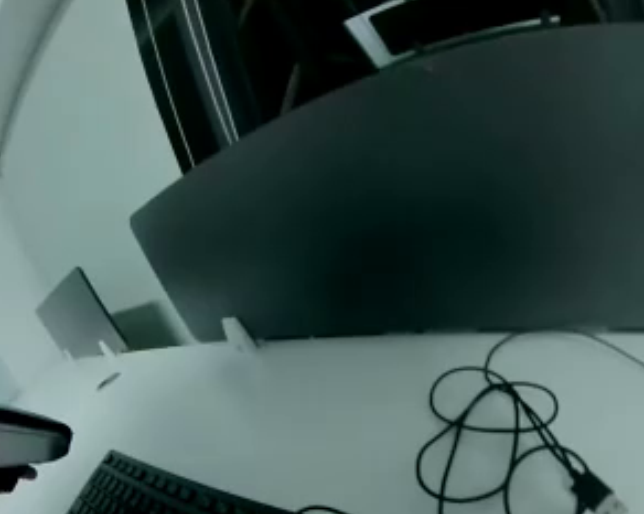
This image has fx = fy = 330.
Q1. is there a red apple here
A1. Nope.

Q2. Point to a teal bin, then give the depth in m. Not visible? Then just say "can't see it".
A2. can't see it

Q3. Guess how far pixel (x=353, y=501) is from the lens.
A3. 0.180 m.

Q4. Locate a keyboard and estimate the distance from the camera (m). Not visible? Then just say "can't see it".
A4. (x=166, y=510), 0.202 m

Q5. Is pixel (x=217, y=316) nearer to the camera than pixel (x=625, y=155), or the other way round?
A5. Pixel (x=625, y=155).

